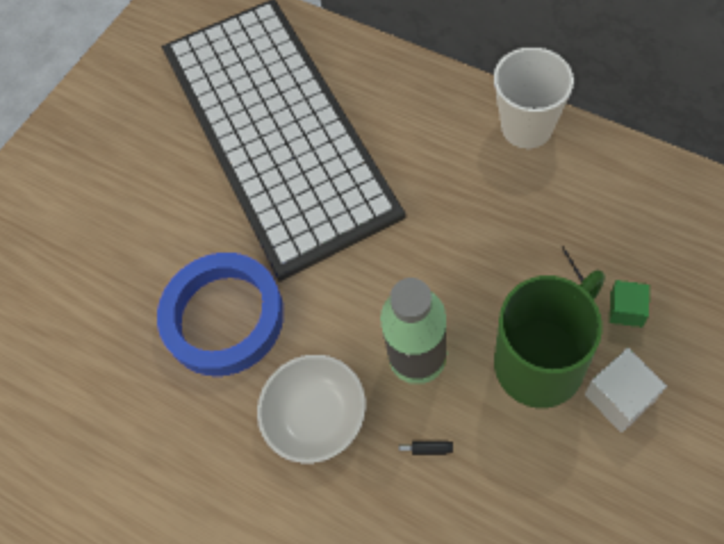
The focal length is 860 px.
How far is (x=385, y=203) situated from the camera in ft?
2.583

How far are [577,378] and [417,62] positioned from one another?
1.245ft

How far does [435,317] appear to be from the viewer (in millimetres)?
643

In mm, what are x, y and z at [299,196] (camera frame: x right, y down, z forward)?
(-57, -70, 799)

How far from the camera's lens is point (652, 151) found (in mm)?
801

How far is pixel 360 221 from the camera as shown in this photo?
0.782 metres

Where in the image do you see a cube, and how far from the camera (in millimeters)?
(624,390), 673 millimeters

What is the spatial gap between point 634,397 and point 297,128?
1.303 ft

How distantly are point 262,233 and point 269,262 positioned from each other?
0.030 m

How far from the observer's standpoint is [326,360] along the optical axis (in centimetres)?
72.9

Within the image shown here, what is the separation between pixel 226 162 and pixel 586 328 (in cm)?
37.2

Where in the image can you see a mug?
(547, 338)

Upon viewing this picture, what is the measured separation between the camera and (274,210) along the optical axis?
796 mm

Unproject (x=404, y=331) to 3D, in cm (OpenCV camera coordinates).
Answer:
(3.2, 4.3, 64.0)

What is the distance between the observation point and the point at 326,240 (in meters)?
0.778

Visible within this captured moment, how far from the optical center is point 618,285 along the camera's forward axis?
2.365ft

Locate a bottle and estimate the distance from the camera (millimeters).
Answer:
(415, 331), 638 millimeters
